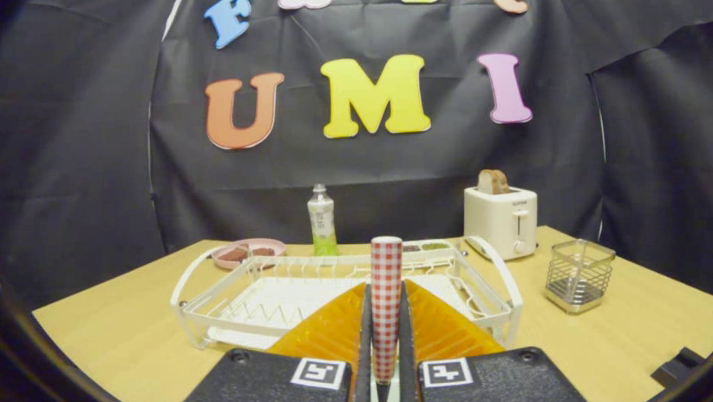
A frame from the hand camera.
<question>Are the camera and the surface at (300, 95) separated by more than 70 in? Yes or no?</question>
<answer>no</answer>
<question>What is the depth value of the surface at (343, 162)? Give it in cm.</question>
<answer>88.7 cm</answer>
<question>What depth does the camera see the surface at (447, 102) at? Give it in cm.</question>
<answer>84.1 cm</answer>
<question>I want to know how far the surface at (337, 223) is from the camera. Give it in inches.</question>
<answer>35.9 in</answer>
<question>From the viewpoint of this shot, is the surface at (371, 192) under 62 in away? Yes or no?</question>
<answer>yes</answer>
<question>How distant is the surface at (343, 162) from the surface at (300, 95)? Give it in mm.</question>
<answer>305 mm</answer>
